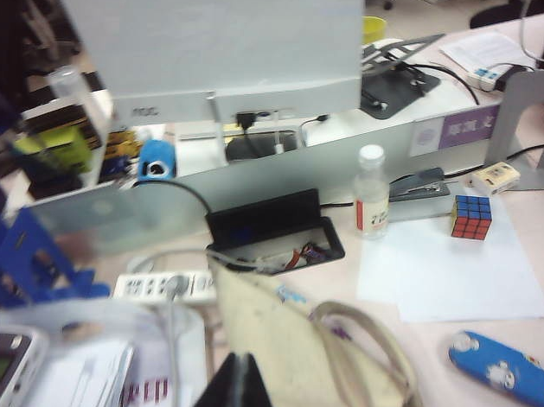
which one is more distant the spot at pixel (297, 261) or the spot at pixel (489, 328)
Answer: The spot at pixel (297, 261)
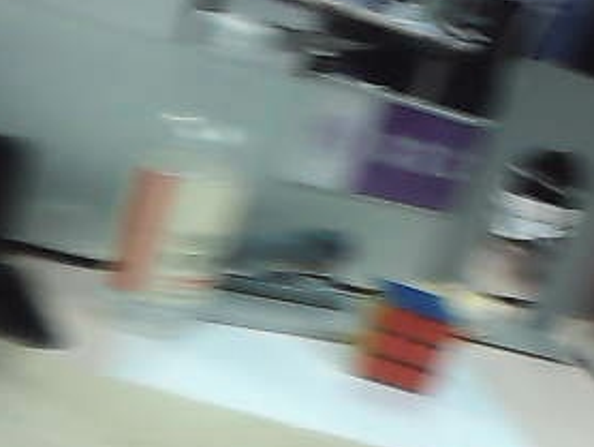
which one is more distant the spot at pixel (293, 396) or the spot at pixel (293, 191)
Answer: The spot at pixel (293, 191)
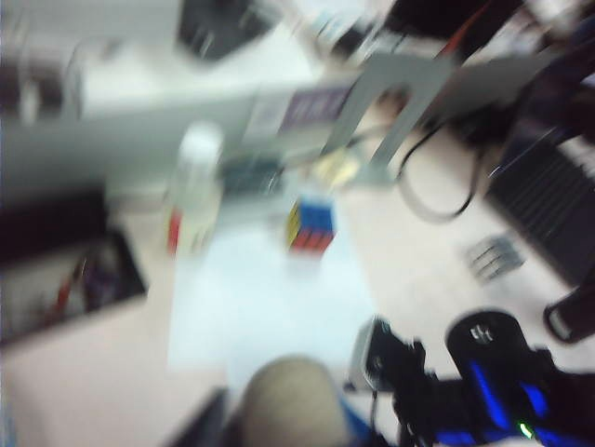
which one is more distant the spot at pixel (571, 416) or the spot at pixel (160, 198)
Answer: The spot at pixel (160, 198)
